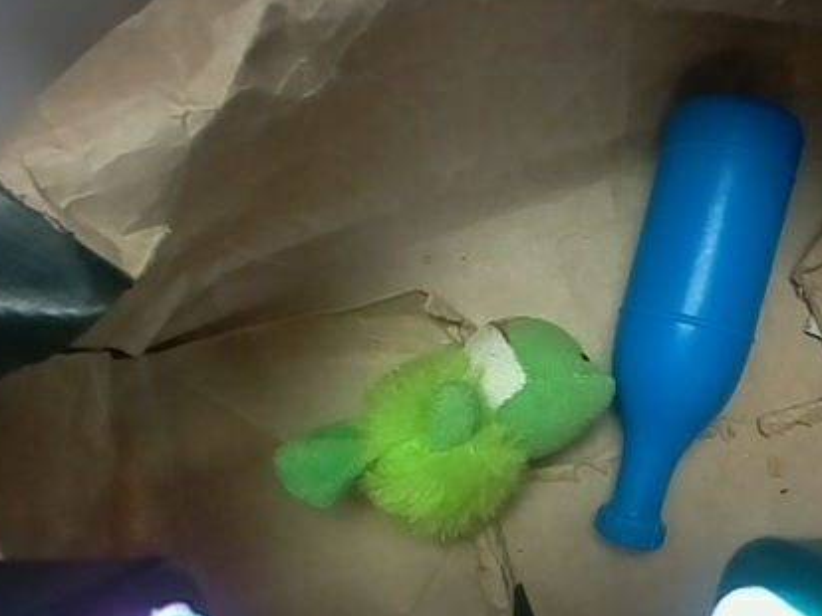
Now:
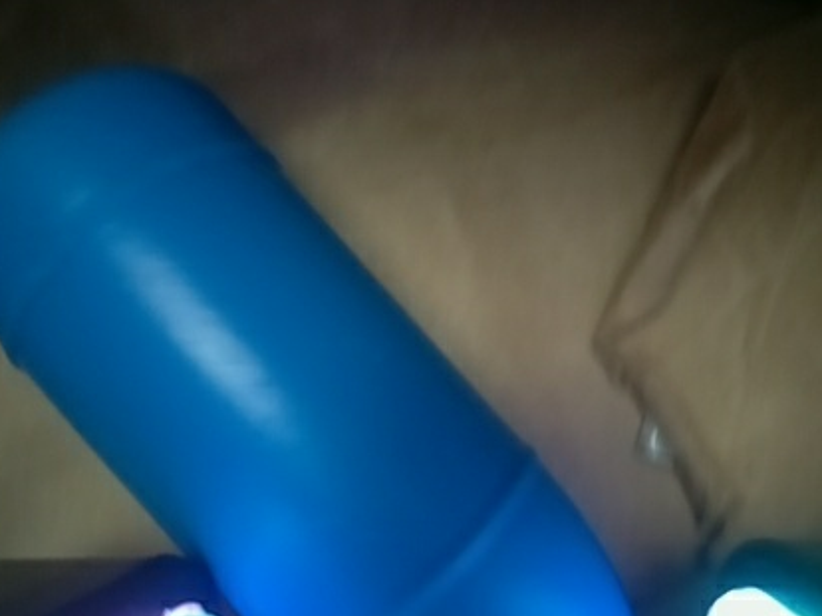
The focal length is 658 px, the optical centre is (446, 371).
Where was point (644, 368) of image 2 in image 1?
[813, 292]
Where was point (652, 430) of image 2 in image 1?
[814, 321]
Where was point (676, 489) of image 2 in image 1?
[821, 353]
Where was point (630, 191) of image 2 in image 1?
[818, 206]
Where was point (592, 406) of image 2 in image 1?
[785, 307]
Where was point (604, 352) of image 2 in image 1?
[795, 282]
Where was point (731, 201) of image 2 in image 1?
out of view
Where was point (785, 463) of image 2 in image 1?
out of view
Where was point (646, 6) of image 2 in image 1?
out of view
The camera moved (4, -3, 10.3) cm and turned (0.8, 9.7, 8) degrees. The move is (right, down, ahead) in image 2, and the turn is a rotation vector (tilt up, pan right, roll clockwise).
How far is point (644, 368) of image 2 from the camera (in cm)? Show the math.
Same point in image 1: (813, 292)
Lens distortion: too large to triangulate
Depth by eye ≈ 8.7 cm
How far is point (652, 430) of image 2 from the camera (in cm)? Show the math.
Same point in image 1: (814, 321)
Lens distortion: too large to triangulate
Depth by eye ≈ 8.7 cm
